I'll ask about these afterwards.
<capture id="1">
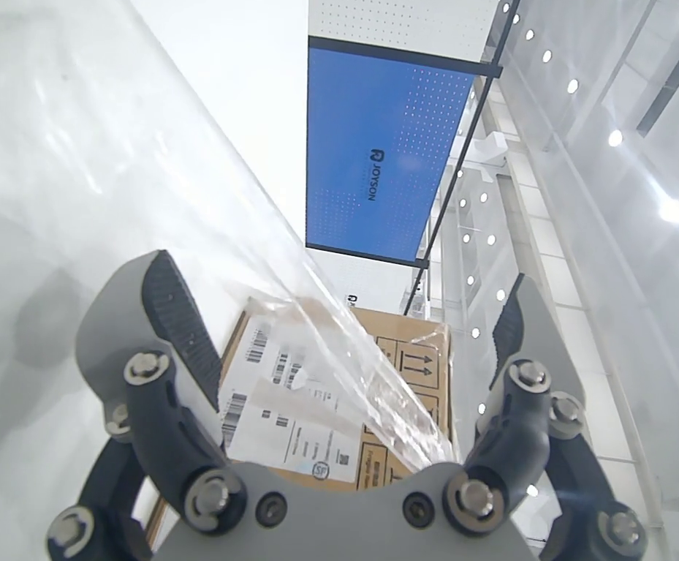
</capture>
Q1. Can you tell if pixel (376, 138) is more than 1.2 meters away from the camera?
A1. yes

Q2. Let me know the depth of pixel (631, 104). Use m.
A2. 4.80 meters

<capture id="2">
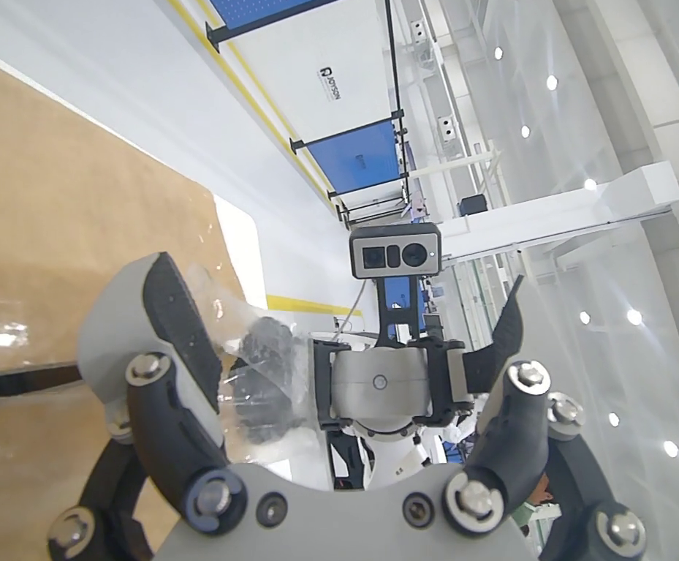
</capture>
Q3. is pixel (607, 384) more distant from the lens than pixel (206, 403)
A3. yes

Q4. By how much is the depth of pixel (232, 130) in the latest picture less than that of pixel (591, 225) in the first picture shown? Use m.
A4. 3.41 meters

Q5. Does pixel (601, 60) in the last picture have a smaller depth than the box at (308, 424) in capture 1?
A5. no

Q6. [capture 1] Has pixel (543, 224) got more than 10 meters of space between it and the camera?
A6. no

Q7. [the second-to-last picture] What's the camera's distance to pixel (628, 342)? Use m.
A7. 4.85 meters

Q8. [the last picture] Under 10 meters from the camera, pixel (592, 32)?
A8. yes

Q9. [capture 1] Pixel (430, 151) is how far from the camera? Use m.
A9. 2.09 meters

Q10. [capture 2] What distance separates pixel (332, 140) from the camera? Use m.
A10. 3.43 meters

